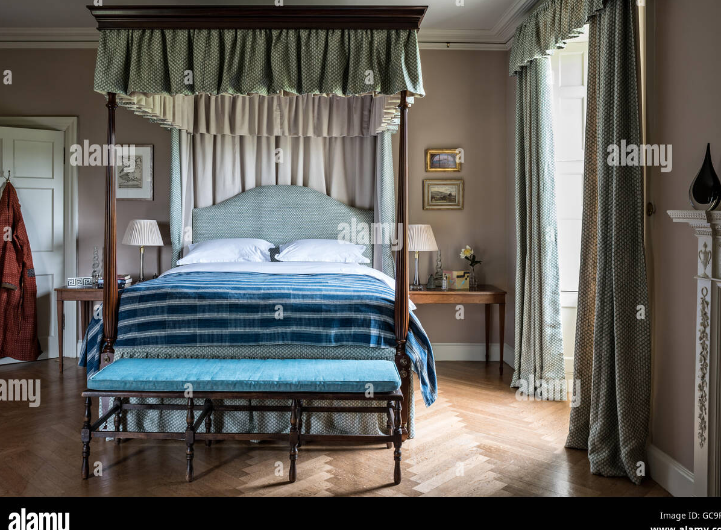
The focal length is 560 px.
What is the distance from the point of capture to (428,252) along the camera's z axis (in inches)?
205

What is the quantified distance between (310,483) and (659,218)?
213 centimetres

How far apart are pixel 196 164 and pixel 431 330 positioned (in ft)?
8.58

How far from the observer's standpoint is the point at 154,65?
300 centimetres

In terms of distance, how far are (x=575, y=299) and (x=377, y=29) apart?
8.36 feet

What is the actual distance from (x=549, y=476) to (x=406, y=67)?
7.29 ft

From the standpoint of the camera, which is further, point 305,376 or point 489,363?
point 489,363

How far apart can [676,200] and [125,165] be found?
14.8 feet

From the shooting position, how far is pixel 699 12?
93.7 inches

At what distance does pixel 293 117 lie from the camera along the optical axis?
494 cm

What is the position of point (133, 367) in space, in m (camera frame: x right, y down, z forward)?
(-1.17, 0.53, 2.94)

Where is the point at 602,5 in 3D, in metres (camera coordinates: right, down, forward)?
(1.29, -1.38, 2.98)

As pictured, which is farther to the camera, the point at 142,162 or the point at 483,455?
the point at 142,162

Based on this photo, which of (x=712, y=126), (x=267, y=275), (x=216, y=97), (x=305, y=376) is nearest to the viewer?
(x=712, y=126)

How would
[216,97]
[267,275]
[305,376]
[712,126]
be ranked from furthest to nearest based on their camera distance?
[216,97]
[267,275]
[305,376]
[712,126]

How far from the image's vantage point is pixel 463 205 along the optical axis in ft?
17.0

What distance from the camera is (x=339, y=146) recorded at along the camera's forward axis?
5.11 meters

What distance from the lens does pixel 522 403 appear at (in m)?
4.00

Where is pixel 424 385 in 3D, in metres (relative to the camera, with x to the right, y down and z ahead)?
(0.36, 0.68, 3.21)

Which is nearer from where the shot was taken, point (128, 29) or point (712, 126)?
point (712, 126)

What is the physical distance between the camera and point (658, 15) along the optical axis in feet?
8.90

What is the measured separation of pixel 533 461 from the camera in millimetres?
2982

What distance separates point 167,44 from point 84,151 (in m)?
2.68
